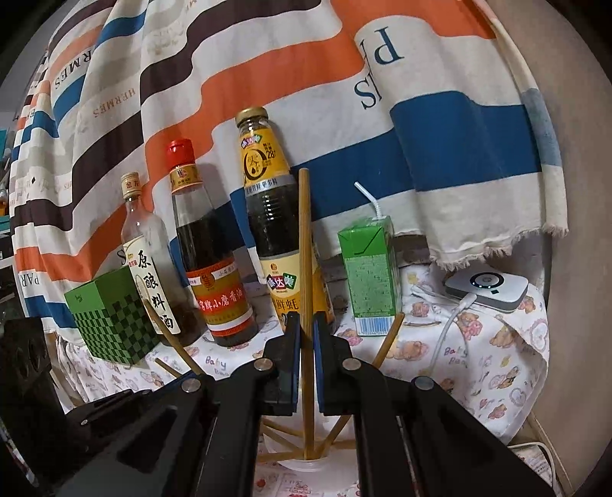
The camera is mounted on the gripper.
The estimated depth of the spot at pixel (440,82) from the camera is 105mm.
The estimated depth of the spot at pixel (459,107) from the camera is 107mm.
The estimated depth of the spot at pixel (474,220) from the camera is 125mm.
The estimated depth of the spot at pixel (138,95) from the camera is 262mm.
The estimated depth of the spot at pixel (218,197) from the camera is 282mm.
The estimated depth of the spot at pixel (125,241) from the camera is 254mm.
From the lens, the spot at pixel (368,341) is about 211mm away.
